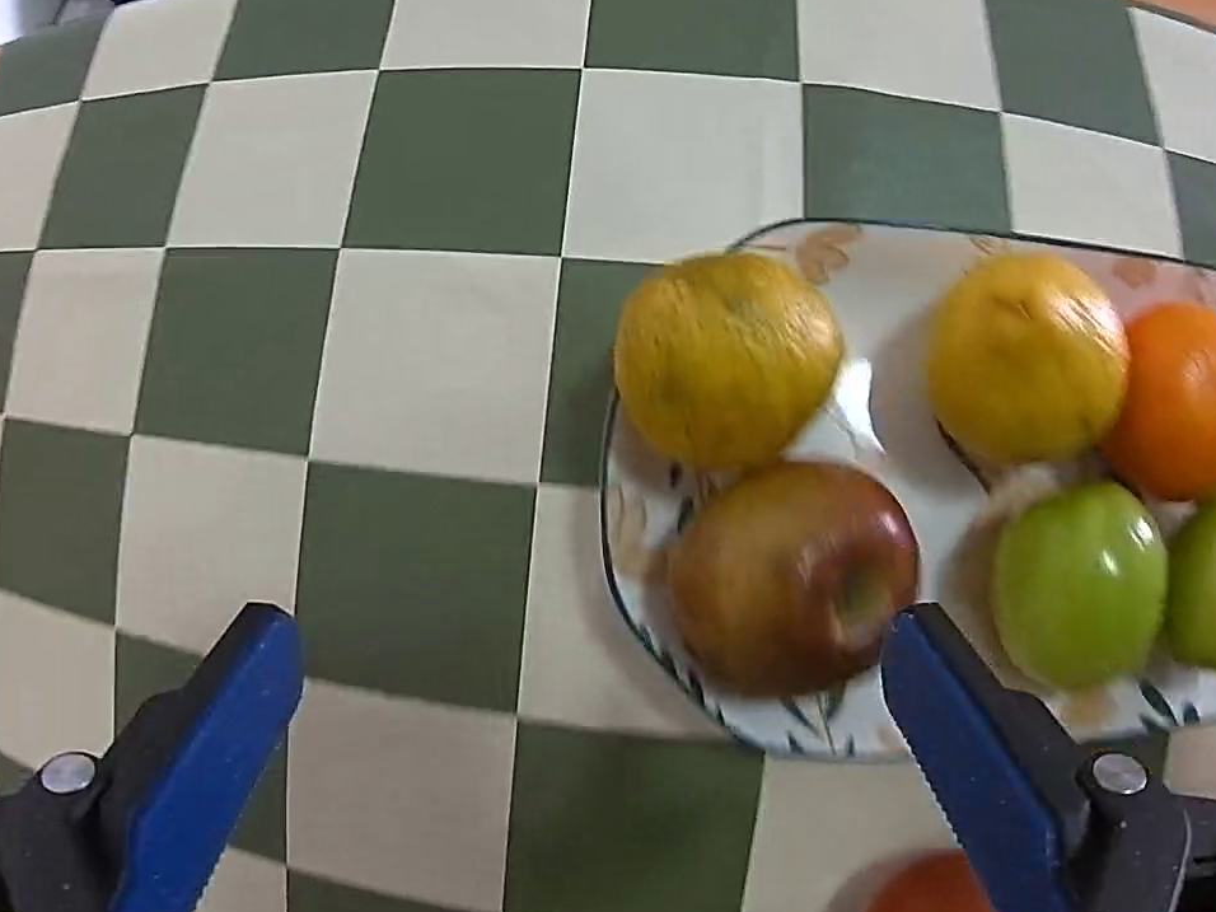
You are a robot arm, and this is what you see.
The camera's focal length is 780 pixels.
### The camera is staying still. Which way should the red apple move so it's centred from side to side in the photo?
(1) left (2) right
1

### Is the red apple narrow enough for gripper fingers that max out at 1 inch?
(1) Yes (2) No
2

